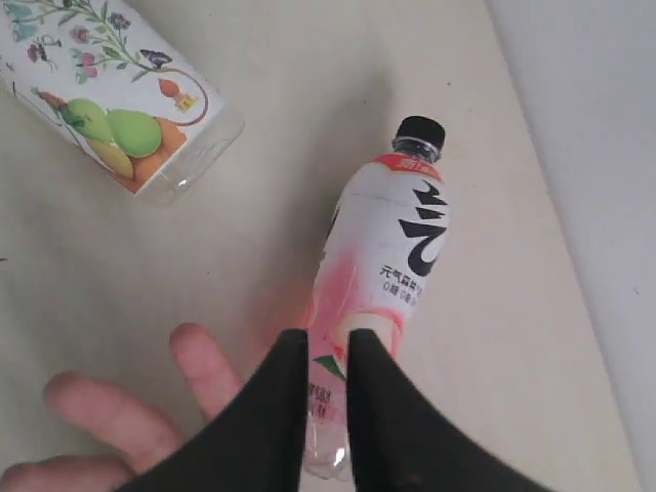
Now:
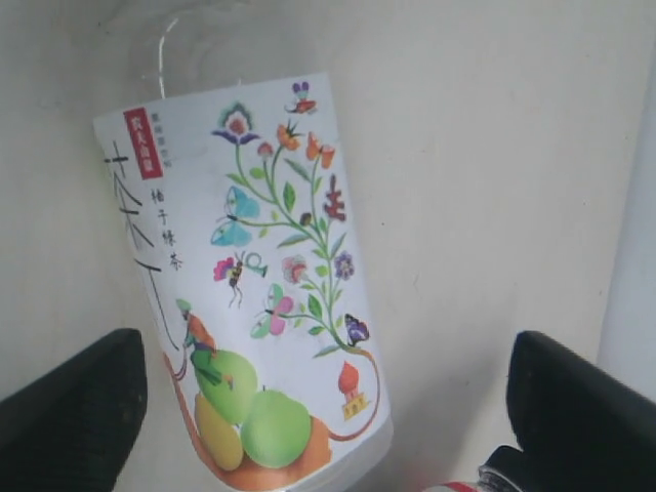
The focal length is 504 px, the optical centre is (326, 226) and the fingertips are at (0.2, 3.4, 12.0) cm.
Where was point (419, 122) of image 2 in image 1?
out of view
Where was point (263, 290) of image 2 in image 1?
[66, 54]
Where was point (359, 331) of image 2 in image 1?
[159, 58]
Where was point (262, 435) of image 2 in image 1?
[128, 139]
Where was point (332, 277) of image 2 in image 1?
[113, 30]
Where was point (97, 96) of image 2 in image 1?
out of view
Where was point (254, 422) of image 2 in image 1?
[119, 134]
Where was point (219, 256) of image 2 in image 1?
[25, 47]
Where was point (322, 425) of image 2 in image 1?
[166, 120]
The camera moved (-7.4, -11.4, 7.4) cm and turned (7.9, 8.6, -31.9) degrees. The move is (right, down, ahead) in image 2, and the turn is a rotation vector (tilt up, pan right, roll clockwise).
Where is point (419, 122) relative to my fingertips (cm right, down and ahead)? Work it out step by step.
Match in image 1: out of view, so can't triangulate
Estimated depth ≈ 24.4 cm
Right of the camera = (x - centre x) · depth / focal length = (419 - 326) · 24.4 / 504 = 4.5 cm
Down from the camera = (y - centre y) · depth / focal length = (122 - 226) · 24.4 / 504 = -5.0 cm
Offset = (right, down, depth) - fingertips = (4.5, -5.0, 24.4) - (0.2, 3.4, 12.0) = (4.3, -8.4, 12.4) cm
Between the fingers? no
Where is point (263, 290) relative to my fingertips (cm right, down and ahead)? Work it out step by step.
Match in image 1: (66, 54)
Lens distortion: small
With the camera's turn undone = (66, 54) rotated by (-7.9, -8.6, 31.9) degrees = (103, -16)
Shift in y = -16 - 290 = -306 px
Pixels from centre = -16 - 226 = -242 px
Depth = (focal length · move down - pixels from centre · move ahead) / shift = (504 · (-11.4) - (-242) · 7.4) / (-306) = (-5745.6 - (-1790.8)) / (-306) = -3954.8 / (-306) = 12.9 cm
Right of the camera = (x - centre x) · depth / focal length = (263 - 326) · 12.9 / 504 = -1.6 cm
Down from the camera = (y - centre y) · depth / focal length = (290 - 226) · 12.9 / 504 = 1.6 cm
Offset = (right, down, depth) - fingertips = (-1.6, 1.6, 12.9) - (0.2, 3.4, 12.0) = (-1.8, -1.8, 0.9) cm
Between the fingers? maybe
